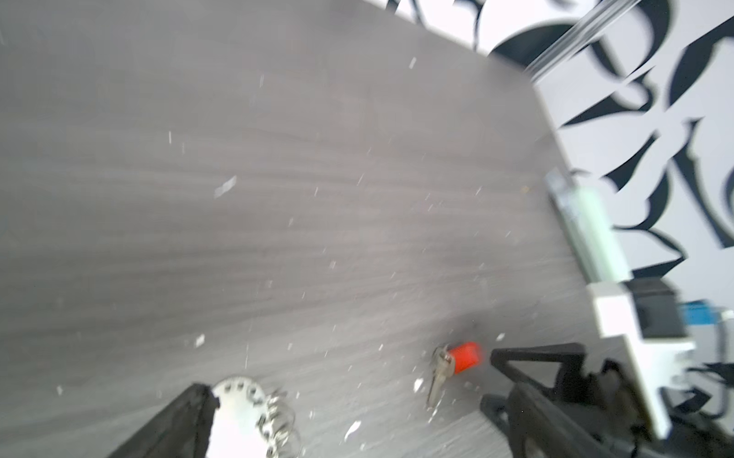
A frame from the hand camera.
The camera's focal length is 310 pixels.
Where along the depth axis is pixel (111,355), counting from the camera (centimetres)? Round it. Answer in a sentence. Pixel (111,355) appears at a camera distance of 18 centimetres.
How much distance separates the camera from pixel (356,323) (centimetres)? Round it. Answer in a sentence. The depth of pixel (356,323) is 28 centimetres.
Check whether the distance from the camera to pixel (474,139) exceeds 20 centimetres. yes
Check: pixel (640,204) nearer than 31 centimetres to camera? no
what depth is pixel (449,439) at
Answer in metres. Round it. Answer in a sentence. From the viewpoint of this photo, pixel (449,439) is 0.29 metres away.
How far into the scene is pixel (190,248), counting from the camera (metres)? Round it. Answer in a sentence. The distance from the camera to pixel (190,248) is 0.23 metres.
